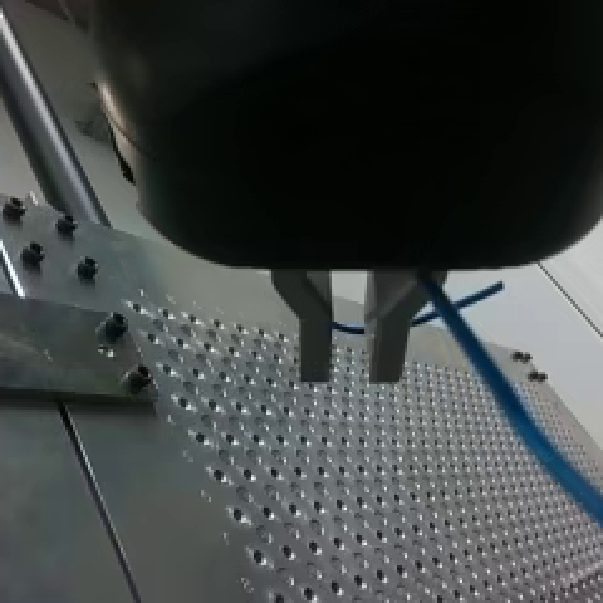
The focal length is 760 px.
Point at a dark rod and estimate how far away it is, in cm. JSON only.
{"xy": [43, 141], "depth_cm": 50.6}
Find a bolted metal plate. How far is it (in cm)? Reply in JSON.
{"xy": [347, 488], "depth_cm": 40.8}
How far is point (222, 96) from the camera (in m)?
0.075
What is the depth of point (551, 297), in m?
1.350
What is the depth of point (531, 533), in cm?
54.6
